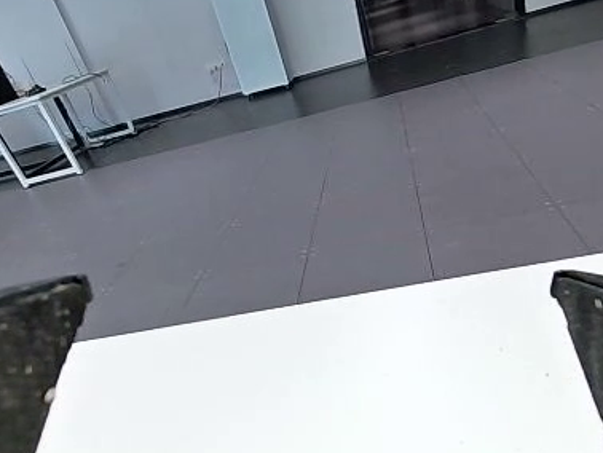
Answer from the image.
<question>Depth-wise, how much farther is the point at <198, 404> than the point at <437, 378>?</question>
<answer>Something like 4.7 cm.</answer>
<question>At what distance from the camera does the point at <358, 321> appear?</question>
<answer>Estimated at 34.7 cm.</answer>
<question>How far away from the viewer does the point at <201, 356> sit?</question>
<answer>37.1 cm, roughly.</answer>
